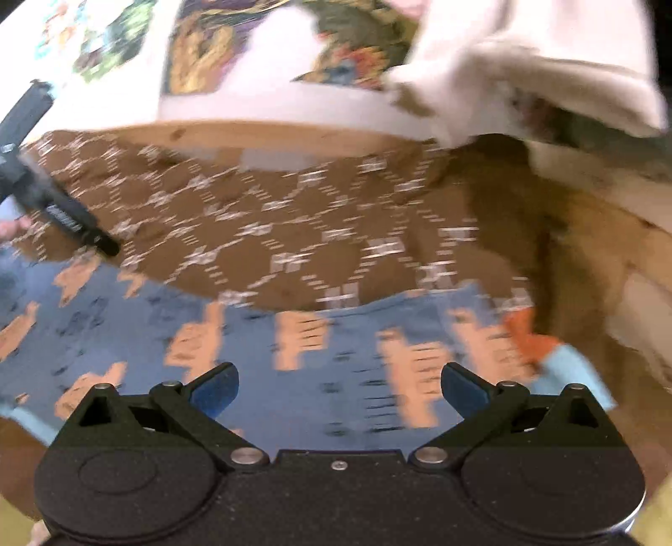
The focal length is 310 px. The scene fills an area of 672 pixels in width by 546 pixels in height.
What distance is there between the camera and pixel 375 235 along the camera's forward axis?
1.041 feet

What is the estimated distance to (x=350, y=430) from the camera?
17.8cm

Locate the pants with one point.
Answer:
(294, 348)

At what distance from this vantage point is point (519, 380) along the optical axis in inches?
6.97

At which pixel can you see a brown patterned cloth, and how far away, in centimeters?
[260, 218], 38.5 centimeters

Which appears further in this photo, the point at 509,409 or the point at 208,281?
the point at 208,281

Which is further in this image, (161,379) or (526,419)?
(161,379)

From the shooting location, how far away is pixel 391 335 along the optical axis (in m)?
0.239

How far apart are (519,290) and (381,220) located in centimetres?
16.6

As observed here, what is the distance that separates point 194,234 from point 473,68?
14.16 inches

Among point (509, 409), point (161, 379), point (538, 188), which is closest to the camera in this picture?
point (509, 409)

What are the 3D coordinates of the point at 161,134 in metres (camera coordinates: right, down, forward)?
(-0.339, -0.296, 0.477)

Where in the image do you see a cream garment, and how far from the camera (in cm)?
(525,67), 16.8 cm

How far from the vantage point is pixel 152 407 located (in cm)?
7.1

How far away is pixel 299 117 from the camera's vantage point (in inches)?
21.29

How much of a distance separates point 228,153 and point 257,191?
0.416ft

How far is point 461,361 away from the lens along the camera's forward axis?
0.653 feet

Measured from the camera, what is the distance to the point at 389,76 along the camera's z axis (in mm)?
298

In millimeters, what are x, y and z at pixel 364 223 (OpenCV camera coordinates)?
(27, -72, 340)

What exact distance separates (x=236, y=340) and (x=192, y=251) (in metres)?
0.129
